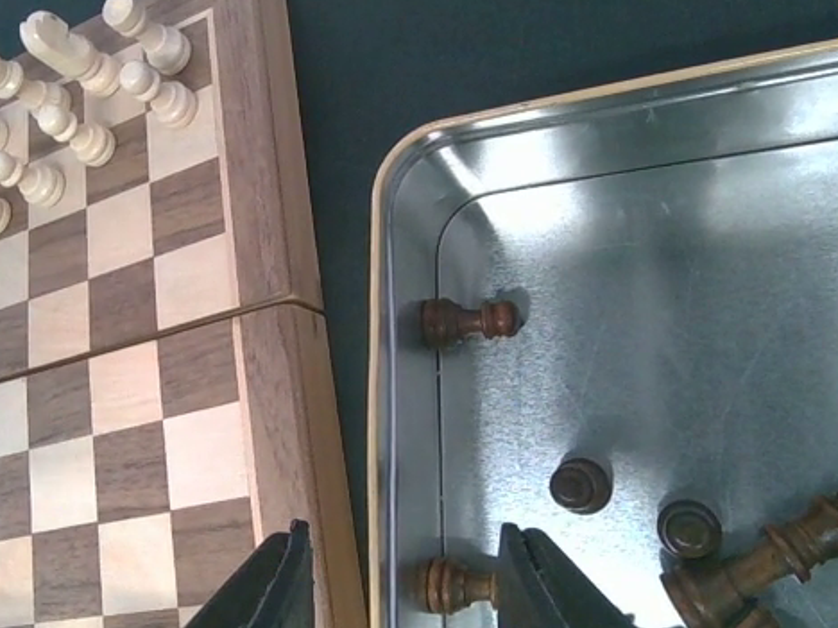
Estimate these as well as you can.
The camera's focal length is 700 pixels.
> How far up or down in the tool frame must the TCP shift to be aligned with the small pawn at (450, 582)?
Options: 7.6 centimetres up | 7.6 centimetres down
7.6 centimetres down
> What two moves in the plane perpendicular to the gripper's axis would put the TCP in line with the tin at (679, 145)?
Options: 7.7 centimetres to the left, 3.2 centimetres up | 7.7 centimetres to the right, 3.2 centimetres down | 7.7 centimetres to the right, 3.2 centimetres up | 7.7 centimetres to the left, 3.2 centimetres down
7.7 centimetres to the right, 3.2 centimetres up
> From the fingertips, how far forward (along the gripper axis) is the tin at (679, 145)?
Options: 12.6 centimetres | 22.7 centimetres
12.6 centimetres
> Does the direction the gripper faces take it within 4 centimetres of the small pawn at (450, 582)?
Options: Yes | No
No
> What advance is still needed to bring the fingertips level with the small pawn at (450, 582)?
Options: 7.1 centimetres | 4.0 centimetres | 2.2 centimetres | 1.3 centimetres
7.1 centimetres
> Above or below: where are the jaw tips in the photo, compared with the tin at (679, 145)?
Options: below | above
below
